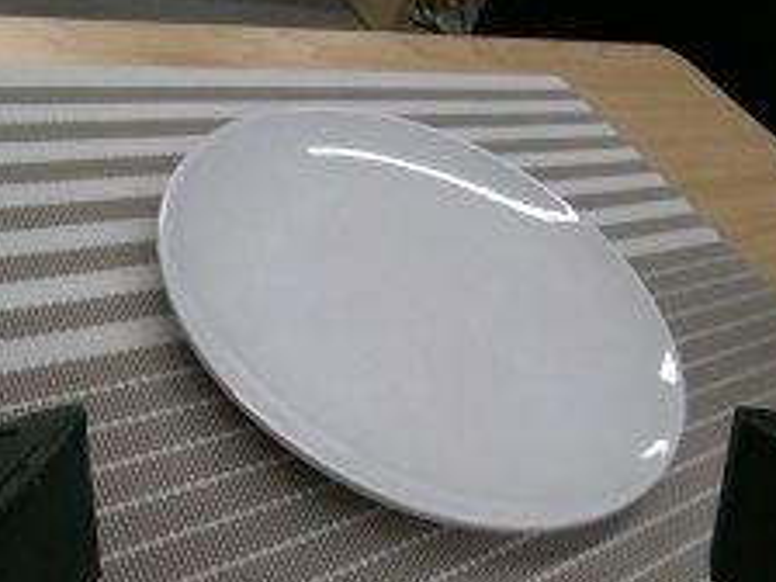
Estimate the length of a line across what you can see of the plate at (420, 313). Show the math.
Real size ≈ 19.4 cm
Edges: (167, 182), (669, 456)
Size in the image = √((669 − 167)² + (456 − 182)²) = 572 px
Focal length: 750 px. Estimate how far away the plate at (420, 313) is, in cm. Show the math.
Distance from the camera = focal length × real size / size in the image = 750 × 19.4 / 572 = 25.4 cm
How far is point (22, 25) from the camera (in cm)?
31.5
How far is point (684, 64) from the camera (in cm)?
56.0
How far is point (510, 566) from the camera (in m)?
0.229
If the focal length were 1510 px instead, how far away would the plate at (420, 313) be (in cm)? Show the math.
Distance from the camera = focal length × real size / size in the image = 1510 × 19.4 / 572 = 51.2 cm
